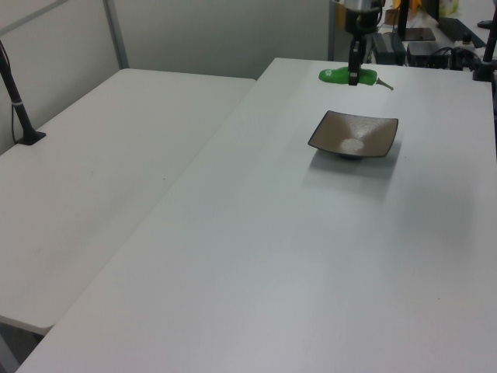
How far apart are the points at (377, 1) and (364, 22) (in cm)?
5.0
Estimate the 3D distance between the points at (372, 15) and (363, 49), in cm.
8.1
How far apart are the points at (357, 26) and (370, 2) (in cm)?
6.0
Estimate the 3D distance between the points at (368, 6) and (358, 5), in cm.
2.2
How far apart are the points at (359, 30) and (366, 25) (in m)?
0.020
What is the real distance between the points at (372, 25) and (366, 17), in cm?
2.7
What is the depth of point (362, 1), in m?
1.058
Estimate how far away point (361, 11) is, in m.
1.082
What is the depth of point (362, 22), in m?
1.089
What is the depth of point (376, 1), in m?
1.061
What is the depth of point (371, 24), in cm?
109.4
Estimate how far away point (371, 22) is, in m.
1.092
